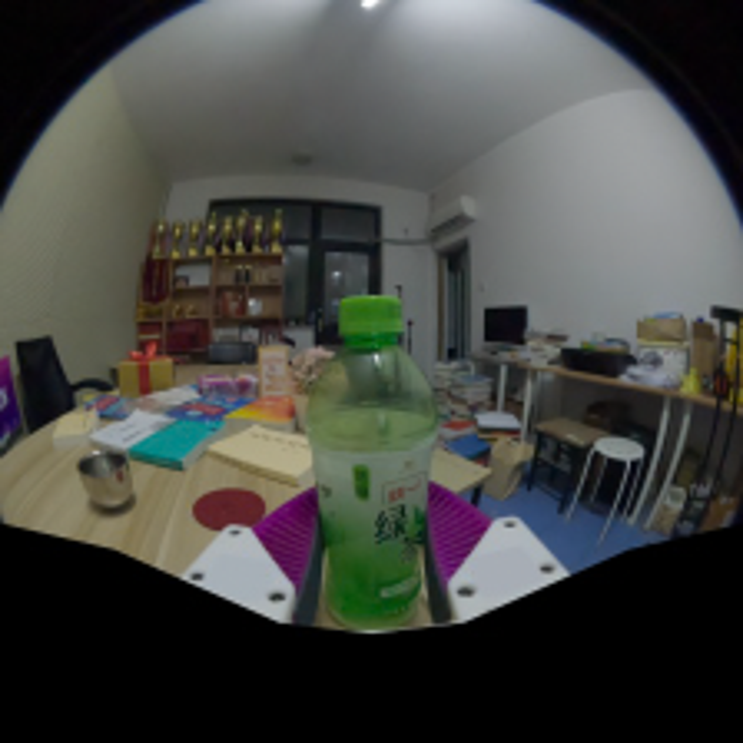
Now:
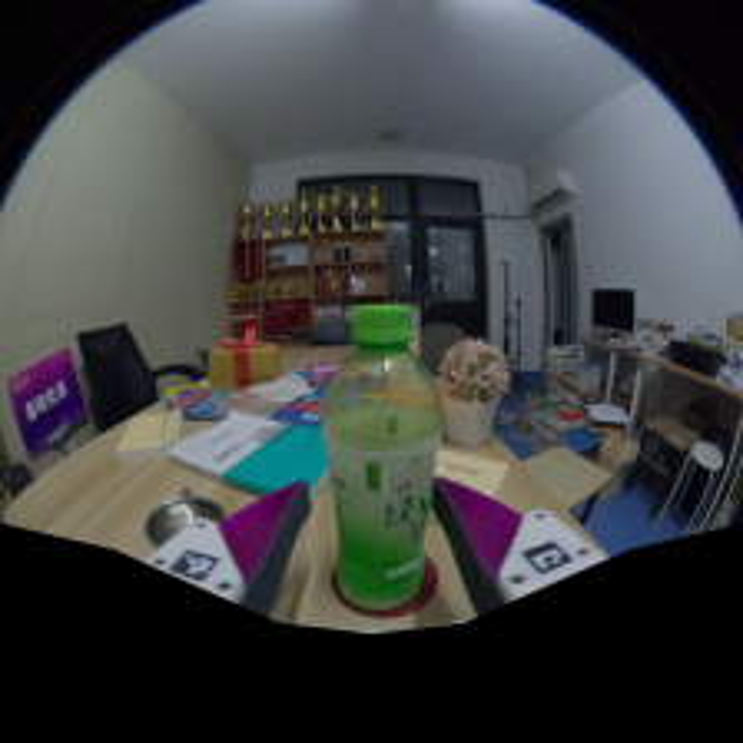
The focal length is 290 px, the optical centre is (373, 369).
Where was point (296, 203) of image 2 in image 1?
[205, 224]
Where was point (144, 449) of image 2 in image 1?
[73, 436]
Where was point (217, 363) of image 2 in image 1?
[124, 373]
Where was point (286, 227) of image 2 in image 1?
[193, 247]
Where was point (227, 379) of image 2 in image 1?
[132, 387]
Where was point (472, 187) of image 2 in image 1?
[374, 213]
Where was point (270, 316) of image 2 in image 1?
[172, 336]
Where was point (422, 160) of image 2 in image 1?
[329, 186]
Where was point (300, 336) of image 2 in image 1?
[198, 356]
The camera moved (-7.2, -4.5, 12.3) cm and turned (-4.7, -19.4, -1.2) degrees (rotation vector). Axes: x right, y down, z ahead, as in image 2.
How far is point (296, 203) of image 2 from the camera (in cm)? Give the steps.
Match in image 1: (205, 224)
Lens distortion: too large to triangulate
Depth ≈ 302.0 cm
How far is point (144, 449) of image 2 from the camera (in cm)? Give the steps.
Match in image 1: (73, 436)
Lens distortion: too large to triangulate
Depth ≈ 34.6 cm
